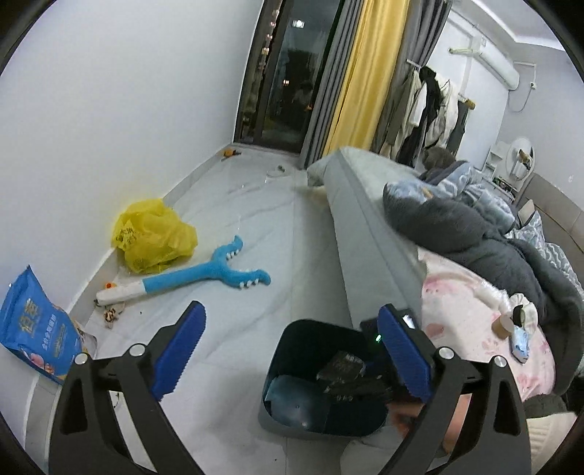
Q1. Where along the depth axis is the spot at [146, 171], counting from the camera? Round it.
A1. 80 cm

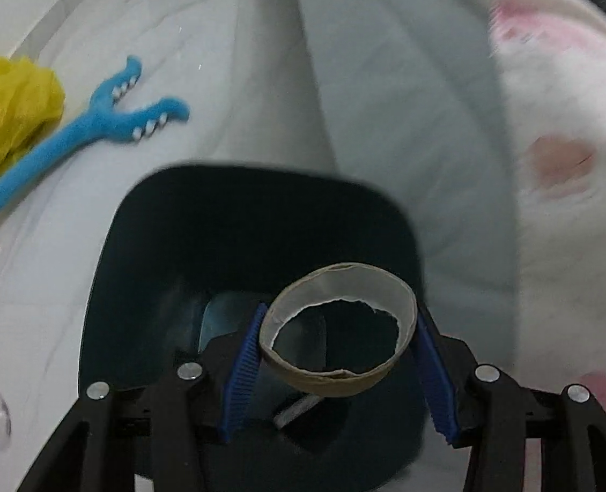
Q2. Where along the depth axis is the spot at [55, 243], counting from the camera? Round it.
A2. 47 cm

